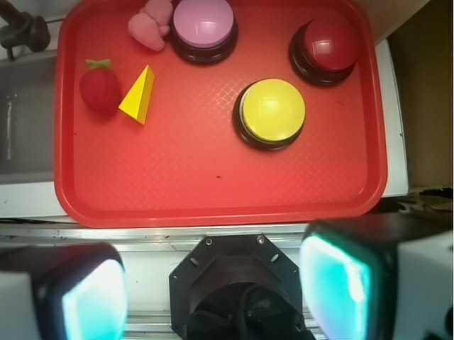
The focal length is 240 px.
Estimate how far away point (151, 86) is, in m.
0.29
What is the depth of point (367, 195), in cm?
28.8
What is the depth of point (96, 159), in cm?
28.9
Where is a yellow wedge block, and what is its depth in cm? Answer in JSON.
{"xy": [139, 95], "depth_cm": 26.1}
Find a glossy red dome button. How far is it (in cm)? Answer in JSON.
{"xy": [329, 43], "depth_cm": 26.8}
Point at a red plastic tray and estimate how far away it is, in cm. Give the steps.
Pixel: (213, 192)
Edges: (55, 114), (381, 114)
Apparent span = 381 - 55 = 326 px
True span ≈ 41.0 cm
Depth = focal length × true span / apparent span = 240 × 41.0 / 326 = 30.2 cm
